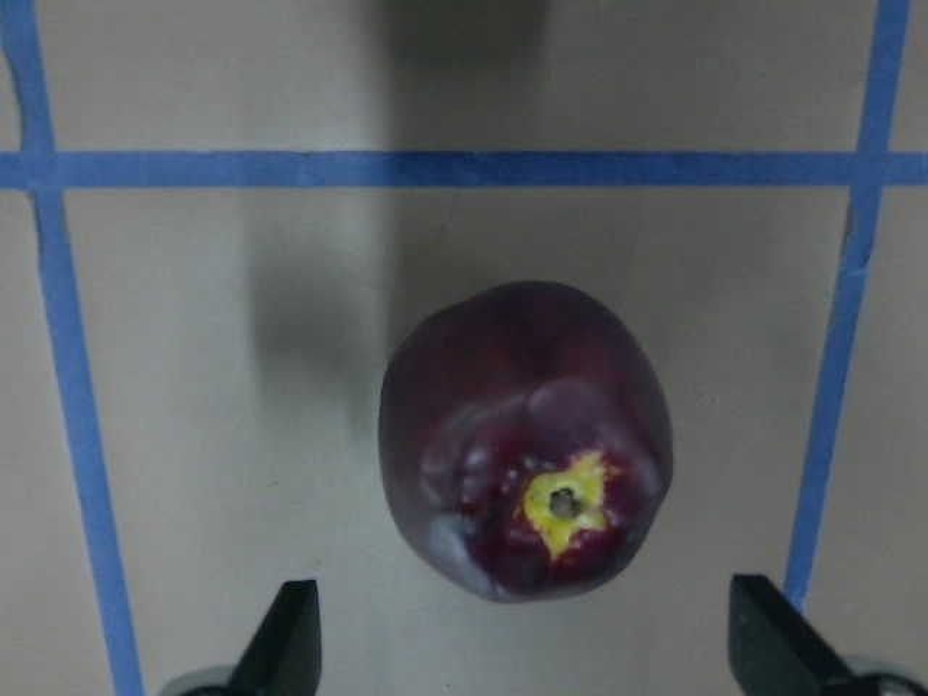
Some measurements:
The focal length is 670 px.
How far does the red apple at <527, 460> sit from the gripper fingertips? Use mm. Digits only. 33
